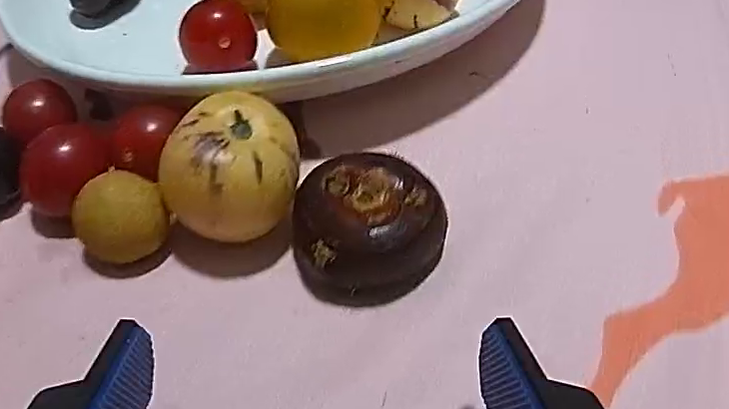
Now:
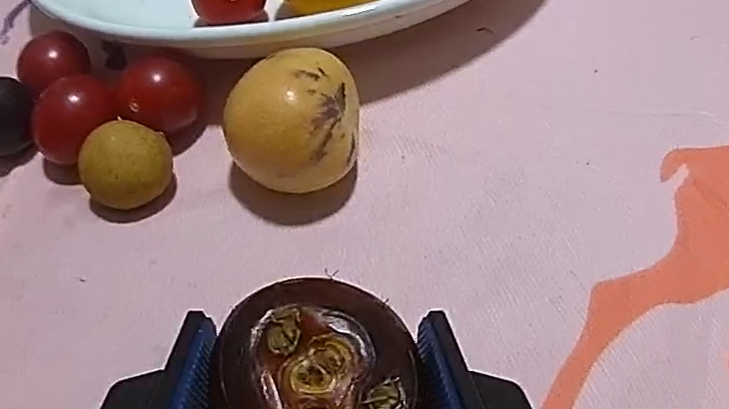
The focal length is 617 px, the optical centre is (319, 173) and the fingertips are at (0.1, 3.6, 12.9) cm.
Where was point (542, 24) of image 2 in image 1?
[530, 66]
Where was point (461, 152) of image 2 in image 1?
[465, 195]
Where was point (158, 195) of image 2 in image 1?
[157, 248]
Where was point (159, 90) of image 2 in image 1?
[153, 139]
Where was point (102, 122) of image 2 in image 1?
[95, 172]
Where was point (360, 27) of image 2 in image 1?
[357, 73]
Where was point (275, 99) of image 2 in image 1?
[274, 148]
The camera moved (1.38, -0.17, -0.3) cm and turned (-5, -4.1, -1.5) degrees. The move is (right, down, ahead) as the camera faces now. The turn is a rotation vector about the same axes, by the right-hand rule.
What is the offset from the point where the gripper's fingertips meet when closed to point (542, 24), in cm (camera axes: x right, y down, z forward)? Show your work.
Match in image 1: (530, 66)
Lens distortion: too large to triangulate
Depth by eye: about 21.4 cm
Right of the camera: about 8.3 cm
Down from the camera: about -5.6 cm
From the fingertips = (right, down, depth) - fingertips = (8.3, -5.6, 21.4) - (0.1, 3.6, 12.9) = (8.2, -9.2, 8.5) cm
Would closing now pinch that exact spot? no
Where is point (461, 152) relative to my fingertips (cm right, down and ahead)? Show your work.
Match in image 1: (465, 195)
Lens distortion: small
With the camera's turn undone = (465, 195) rotated by (5, 4.1, 1.5) degrees = (513, 145)
Parallax in x = 513 - 461 = 52 px
Pixels from centre = 513 - 319 = 194 px
Depth = (focal length * move right - pixels from centre * move ahead) / parallax = (617 * 1.38 - 194 * (-0.3)) / 52 = (851.46 - (-58.2)) / 52 = 909.66 / 52 = 17.5 cm
Right of the camera = (x - centre x) * depth / focal length = (461 - 319) * 17.5 / 617 = 4.0 cm
Down from the camera = (y - centre y) * depth / focal length = (152 - 173) * 17.5 / 617 = -0.6 cm
From the fingertips = (right, down, depth) - fingertips = (4.0, -0.6, 17.5) - (0.1, 3.6, 12.9) = (3.9, -4.2, 4.6) cm
Would closing now pinch that exact spot? no
